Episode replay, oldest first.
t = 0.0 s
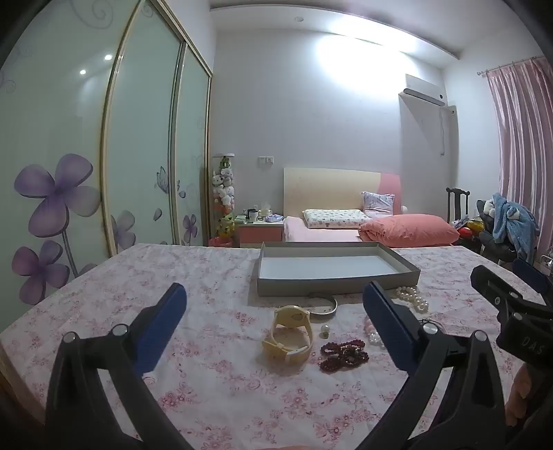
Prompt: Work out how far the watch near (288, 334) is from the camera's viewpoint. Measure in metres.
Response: 0.25 m

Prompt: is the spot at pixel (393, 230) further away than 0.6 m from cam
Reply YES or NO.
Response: YES

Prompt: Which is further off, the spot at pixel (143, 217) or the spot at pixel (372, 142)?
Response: the spot at pixel (372, 142)

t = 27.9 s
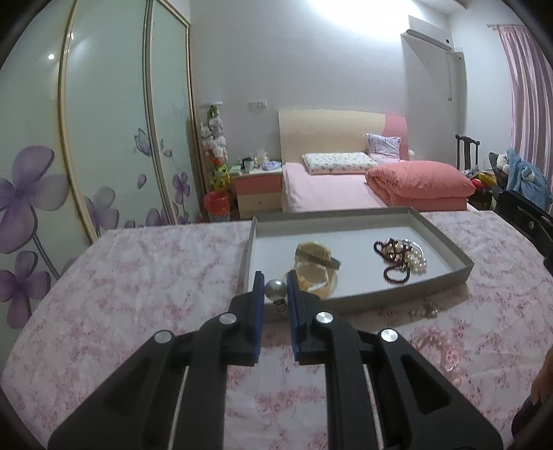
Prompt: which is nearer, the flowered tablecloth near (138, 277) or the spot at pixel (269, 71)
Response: the flowered tablecloth near (138, 277)

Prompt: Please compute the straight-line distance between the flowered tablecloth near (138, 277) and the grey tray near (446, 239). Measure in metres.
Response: 0.51 m

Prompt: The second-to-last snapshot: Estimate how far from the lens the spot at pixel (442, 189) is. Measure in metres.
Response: 2.34 m

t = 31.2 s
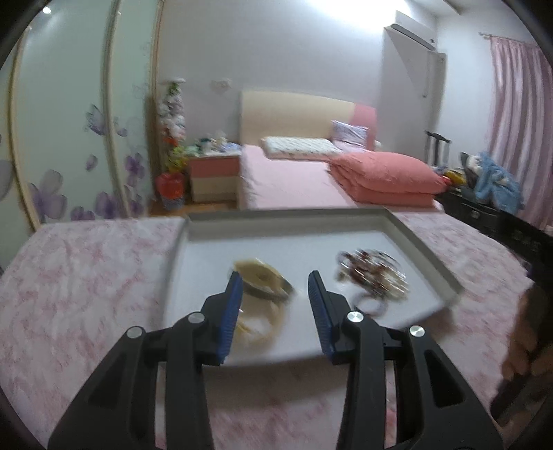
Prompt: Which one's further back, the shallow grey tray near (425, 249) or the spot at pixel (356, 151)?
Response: the spot at pixel (356, 151)

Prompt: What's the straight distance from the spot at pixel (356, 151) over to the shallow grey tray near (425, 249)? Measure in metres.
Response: 1.85 m

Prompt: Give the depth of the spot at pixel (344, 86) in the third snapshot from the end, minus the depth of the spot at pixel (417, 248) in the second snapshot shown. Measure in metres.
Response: 1.79 m

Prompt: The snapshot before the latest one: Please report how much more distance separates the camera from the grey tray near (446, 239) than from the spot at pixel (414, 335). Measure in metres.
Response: 0.10 m

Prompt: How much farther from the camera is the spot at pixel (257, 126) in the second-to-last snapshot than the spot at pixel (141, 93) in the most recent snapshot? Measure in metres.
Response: 0.71 m

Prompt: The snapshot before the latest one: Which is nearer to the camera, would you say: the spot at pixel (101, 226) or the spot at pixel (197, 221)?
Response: the spot at pixel (101, 226)

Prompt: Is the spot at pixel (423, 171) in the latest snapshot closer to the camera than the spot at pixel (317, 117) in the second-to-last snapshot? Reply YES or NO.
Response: YES

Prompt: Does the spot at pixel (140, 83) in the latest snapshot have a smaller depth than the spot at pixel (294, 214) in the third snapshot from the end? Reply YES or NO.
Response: YES

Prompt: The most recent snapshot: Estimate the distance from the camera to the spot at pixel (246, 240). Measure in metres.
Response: 0.28 m

